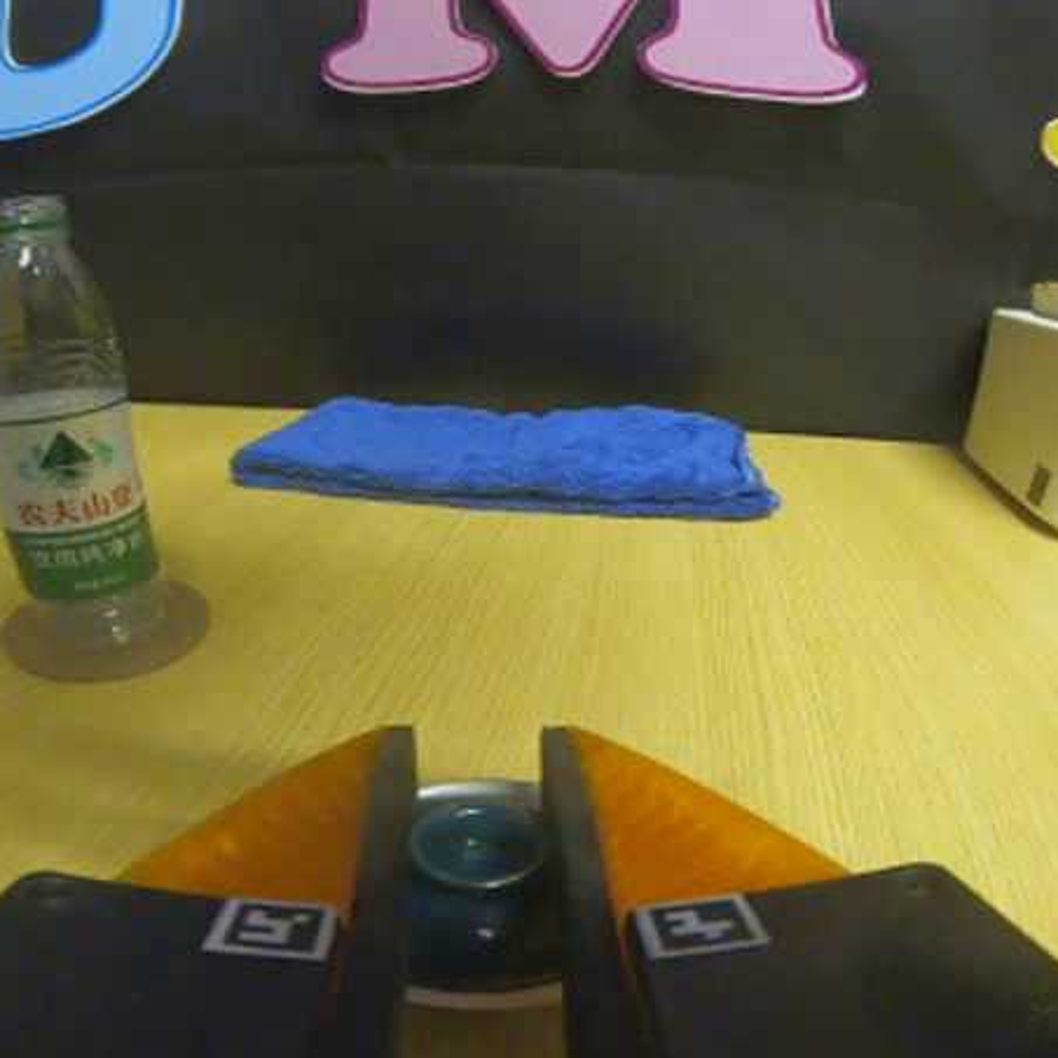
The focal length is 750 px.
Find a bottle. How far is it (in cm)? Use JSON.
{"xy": [108, 621], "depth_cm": 31.1}
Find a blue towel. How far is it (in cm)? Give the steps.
Pixel: (576, 457)
Endpoints: (242, 448), (754, 465)
Apparent span = √((754 - 242)² + (465 - 448)²) = 512 px
Physical span ≈ 37.9 cm
Depth = focal length · physical span / apparent span = 750 · 37.9 / 512 = 55.5 cm
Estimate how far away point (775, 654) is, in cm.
31.7
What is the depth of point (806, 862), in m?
0.084
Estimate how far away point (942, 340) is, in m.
0.564
